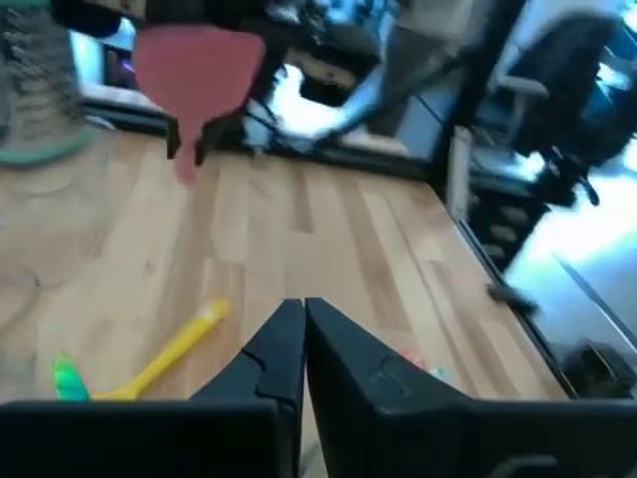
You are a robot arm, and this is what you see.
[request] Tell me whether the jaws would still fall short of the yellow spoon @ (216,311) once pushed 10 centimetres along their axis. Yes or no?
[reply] Yes
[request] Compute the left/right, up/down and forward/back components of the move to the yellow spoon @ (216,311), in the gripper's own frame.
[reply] 5.6 centimetres to the left; 13.9 centimetres down; 25.5 centimetres forward
